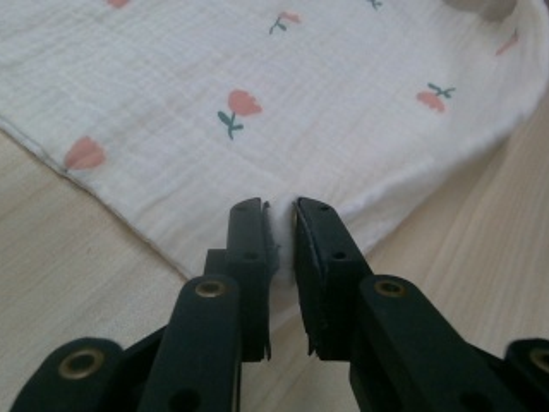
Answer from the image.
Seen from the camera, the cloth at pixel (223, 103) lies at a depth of 17.2 cm.
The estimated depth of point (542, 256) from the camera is 17.1 cm.
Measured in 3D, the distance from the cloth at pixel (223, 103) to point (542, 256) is 15.6 cm.
